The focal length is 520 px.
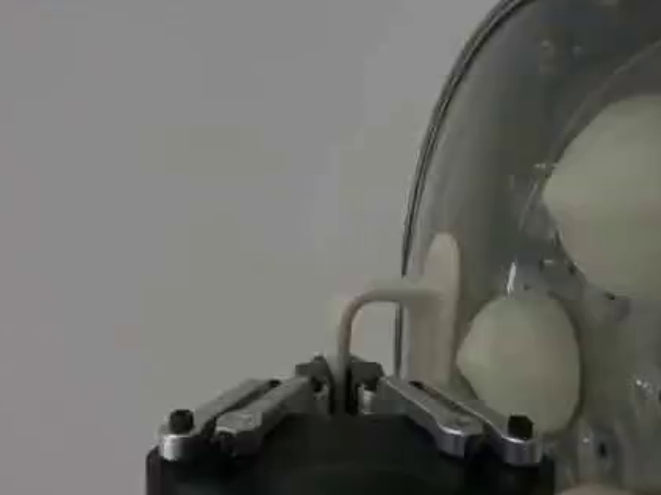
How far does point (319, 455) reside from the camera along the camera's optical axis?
0.12 metres

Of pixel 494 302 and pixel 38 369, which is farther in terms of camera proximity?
pixel 38 369

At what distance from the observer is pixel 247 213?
1.618 ft

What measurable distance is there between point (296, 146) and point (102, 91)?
180 mm

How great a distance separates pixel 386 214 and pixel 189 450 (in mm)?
409

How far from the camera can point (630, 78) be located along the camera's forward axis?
221 mm

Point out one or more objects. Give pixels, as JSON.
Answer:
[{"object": "glass lid", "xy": [471, 138]}]

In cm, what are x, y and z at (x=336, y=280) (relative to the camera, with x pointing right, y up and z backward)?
(0.6, -3.3, -52.2)

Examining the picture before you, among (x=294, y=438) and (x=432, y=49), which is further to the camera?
(x=432, y=49)

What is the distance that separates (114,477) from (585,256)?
0.53 metres

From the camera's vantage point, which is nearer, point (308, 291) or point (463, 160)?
point (463, 160)

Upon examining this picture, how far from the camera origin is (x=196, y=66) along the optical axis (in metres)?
0.45

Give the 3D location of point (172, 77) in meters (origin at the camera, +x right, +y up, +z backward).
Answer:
(-0.141, 0.153, -0.452)

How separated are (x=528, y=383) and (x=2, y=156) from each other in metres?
0.47

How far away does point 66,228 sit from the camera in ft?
1.55

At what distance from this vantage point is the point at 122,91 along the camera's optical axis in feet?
1.48

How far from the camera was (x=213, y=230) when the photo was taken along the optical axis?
49.3cm

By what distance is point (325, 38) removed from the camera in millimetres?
461
